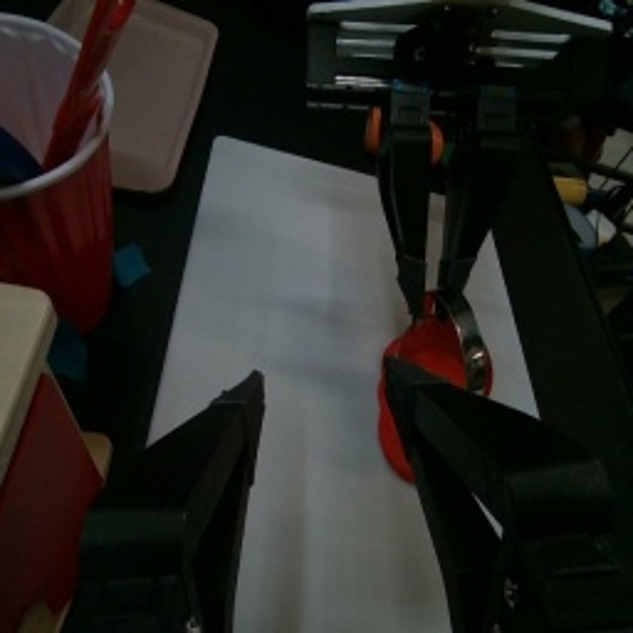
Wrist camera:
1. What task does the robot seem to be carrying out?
It seems to be using a metal ring-shaped tool, such as a cutter, on a flat piece of red dough-like material.
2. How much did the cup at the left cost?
Can't tell from the photo.
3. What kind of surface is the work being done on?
The work is on a white rectangular sheet or board lying on a dark tabletop.
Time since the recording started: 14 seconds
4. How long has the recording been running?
The recording has been running for 14 seconds.
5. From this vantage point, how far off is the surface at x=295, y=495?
22.2 cm
